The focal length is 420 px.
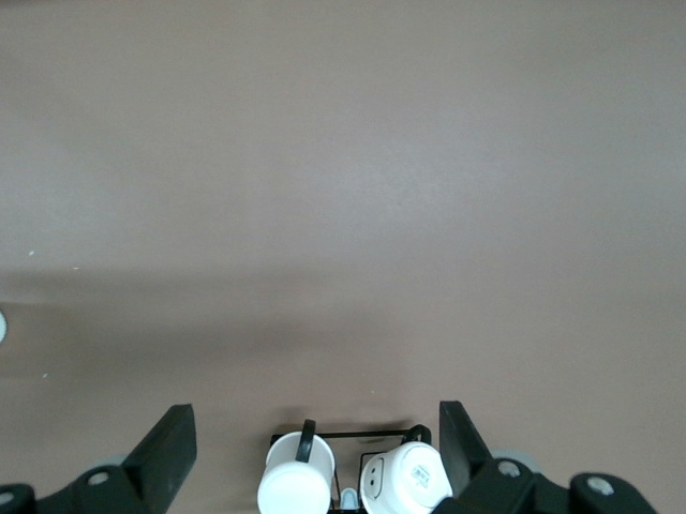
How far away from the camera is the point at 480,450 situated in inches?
4.55

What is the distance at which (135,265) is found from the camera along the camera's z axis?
23.72 inches

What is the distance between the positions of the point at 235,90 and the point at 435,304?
16.65 inches

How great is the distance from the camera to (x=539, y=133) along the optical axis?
0.598 meters

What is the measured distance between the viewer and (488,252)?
613 mm

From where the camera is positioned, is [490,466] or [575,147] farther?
[575,147]

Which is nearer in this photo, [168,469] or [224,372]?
[168,469]

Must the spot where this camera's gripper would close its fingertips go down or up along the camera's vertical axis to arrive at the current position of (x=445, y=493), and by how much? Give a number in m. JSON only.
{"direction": "down", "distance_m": 0.212}

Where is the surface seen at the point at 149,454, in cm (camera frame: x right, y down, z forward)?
(-5.5, 5.5, 11.6)

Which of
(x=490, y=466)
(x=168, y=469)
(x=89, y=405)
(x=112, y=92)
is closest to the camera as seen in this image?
(x=490, y=466)

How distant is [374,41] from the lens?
0.580 m

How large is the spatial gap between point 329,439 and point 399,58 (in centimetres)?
57.1

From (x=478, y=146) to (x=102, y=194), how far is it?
54.6 centimetres

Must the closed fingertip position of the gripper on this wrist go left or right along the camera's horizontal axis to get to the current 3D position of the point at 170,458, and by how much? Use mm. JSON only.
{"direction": "left", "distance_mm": 44}

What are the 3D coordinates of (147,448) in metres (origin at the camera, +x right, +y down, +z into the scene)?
(-0.057, 0.055, 0.118)

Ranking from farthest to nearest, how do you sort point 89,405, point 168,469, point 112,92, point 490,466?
1. point 89,405
2. point 112,92
3. point 168,469
4. point 490,466

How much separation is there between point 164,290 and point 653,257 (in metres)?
0.732

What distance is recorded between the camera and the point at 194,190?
594 millimetres

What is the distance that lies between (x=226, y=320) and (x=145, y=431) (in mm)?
211

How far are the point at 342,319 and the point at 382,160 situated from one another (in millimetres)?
240

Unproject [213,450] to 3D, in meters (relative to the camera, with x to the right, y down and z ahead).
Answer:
(-0.202, 0.294, 0.632)

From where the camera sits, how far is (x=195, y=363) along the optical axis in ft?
2.029

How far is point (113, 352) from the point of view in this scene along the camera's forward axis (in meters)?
0.614

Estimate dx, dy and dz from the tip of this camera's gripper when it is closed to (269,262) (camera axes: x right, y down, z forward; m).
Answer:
(-0.100, -0.054, 0.443)

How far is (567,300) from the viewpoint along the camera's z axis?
0.623m

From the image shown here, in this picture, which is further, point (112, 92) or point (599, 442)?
point (599, 442)

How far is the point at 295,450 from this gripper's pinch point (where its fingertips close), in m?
0.420
